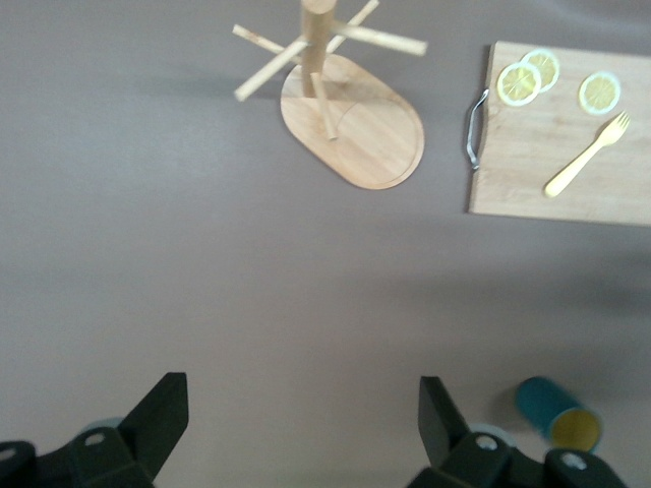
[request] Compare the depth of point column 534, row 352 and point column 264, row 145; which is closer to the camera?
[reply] point column 264, row 145
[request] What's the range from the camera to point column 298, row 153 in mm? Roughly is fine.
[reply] 563 millimetres
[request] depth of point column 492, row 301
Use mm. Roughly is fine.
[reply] 621 millimetres
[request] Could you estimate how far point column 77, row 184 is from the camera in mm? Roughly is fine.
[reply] 549 millimetres
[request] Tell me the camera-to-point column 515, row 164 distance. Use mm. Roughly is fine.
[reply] 570 millimetres
